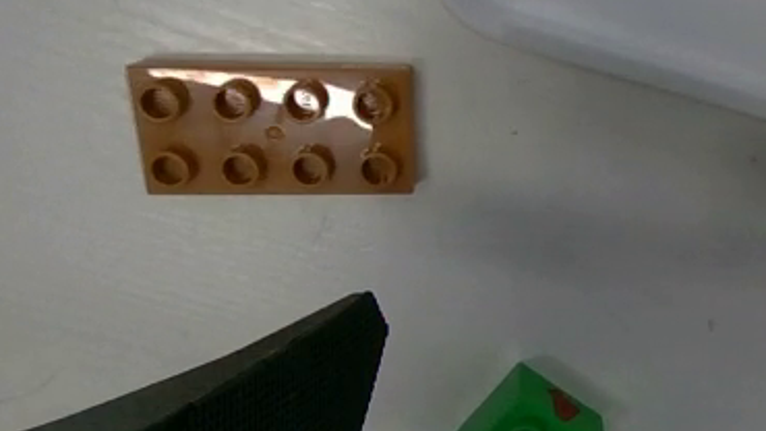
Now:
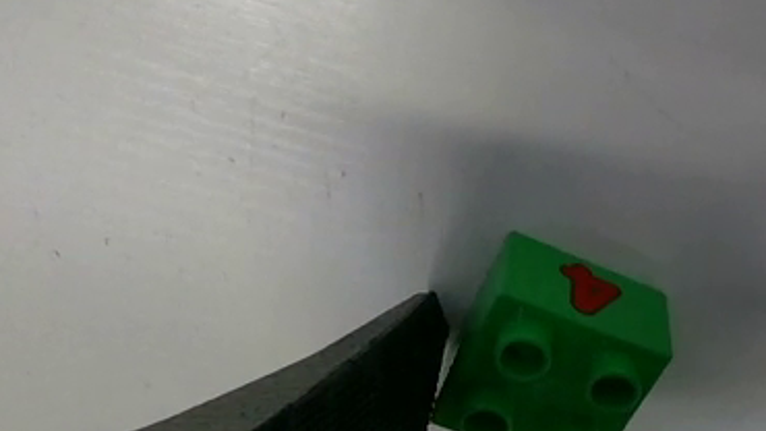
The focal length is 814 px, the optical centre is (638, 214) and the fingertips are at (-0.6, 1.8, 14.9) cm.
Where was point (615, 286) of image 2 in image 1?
[576, 407]
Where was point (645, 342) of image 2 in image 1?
out of view
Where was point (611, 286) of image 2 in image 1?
[574, 406]
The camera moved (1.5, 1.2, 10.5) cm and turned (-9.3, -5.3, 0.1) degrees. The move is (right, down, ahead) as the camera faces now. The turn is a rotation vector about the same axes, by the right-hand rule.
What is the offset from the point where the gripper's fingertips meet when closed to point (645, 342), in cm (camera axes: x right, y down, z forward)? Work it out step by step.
In image 1: out of view, so can't triangulate
Depth ≈ 13.2 cm
Right of the camera = (x - centre x) * depth / focal length = (645 - 638) * 13.2 / 814 = 0.1 cm
Down from the camera = (y - centre y) * depth / focal length = (342 - 214) * 13.2 / 814 = 2.1 cm
From the fingertips = (right, down, depth) - fingertips = (0.1, 2.1, 13.2) - (-0.6, 1.8, 14.9) = (0.7, 0.3, -1.7) cm
Would the fingertips close on that exact spot? maybe
